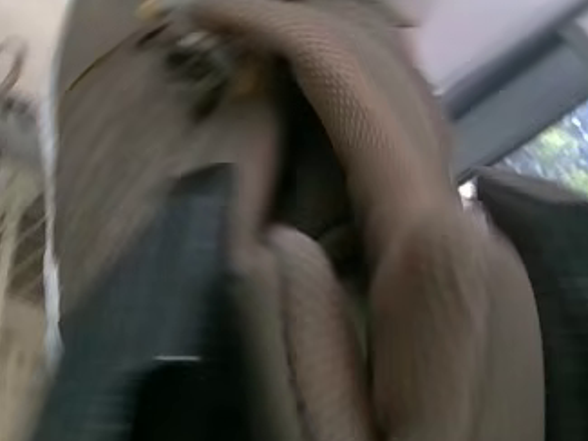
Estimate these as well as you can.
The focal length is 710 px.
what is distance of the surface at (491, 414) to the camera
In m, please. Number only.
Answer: 0.064
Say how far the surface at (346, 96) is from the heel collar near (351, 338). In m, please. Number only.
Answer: 0.032
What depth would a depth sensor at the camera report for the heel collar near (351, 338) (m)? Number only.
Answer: 0.074
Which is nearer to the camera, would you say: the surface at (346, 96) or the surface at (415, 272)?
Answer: surface at (415, 272)
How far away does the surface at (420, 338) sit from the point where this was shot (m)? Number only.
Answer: 0.067
